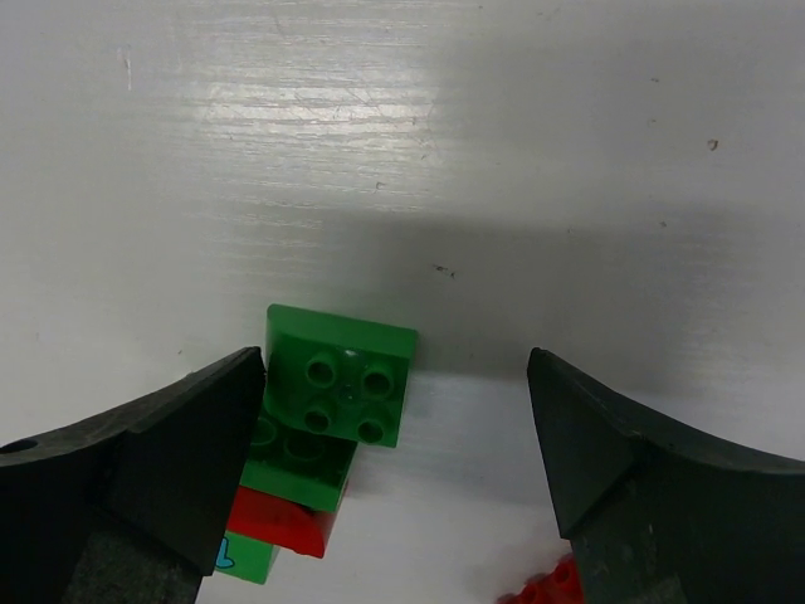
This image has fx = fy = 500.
### At a 2 cm opening, is the green lego at pixel column 336, row 368 too wide for the gripper fingers?
A. No B. Yes
B.

### Pick down or up: on screen, which way is the green brick at pixel column 244, row 559 from the green lego at pixel column 336, row 368?
A. up B. down
B.

### Picture the camera frozen in place: which way must the green brick at pixel column 244, row 559 move to reach the horizontal centre of the image?
A. right B. left
A.

